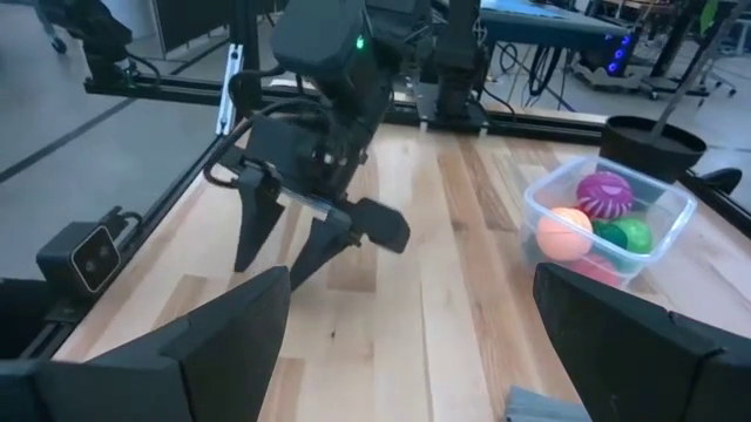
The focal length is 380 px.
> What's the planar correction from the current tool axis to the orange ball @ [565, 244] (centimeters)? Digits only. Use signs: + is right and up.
(+16, -9)
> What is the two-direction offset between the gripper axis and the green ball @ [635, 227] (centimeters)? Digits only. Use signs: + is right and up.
(+26, -10)
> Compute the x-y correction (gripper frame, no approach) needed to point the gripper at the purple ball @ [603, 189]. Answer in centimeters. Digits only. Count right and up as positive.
(+23, -7)
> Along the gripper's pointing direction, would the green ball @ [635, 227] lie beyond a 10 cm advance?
yes
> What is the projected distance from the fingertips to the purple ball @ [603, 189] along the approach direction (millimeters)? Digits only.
299
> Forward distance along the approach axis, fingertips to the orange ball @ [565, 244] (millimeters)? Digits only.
215
